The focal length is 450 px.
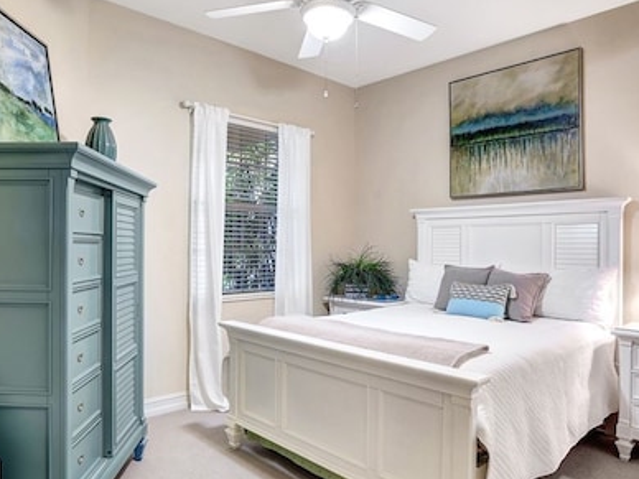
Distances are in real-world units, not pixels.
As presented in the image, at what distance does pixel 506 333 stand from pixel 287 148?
2403 millimetres

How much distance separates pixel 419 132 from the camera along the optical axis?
14.5 feet

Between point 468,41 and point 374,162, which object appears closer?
point 468,41

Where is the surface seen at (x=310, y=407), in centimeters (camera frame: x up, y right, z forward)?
(-88, -6, 231)

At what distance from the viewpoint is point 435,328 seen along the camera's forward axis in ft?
9.13

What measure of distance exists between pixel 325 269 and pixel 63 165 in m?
3.15

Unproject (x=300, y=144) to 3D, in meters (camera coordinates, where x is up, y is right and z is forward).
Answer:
(0.88, -0.20, 4.18)

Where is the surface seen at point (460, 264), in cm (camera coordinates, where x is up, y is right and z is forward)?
(-22, 119, 398)

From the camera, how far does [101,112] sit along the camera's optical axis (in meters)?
2.99

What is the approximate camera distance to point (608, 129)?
341 centimetres

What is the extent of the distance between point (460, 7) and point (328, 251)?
233 centimetres

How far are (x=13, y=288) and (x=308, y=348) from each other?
1360 millimetres

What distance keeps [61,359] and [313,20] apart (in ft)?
6.21

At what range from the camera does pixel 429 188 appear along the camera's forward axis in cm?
435

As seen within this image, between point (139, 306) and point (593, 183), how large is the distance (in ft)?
10.8

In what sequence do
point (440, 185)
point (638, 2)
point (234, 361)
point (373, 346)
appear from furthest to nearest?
point (440, 185), point (638, 2), point (234, 361), point (373, 346)

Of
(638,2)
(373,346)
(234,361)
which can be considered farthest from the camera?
(638,2)

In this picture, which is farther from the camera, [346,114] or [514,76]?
[346,114]

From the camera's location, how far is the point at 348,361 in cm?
213

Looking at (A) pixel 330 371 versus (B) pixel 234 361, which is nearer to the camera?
(A) pixel 330 371

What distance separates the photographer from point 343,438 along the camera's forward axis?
7.04 ft

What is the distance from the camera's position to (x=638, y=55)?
3.29 m

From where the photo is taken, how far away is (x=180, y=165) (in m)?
3.39
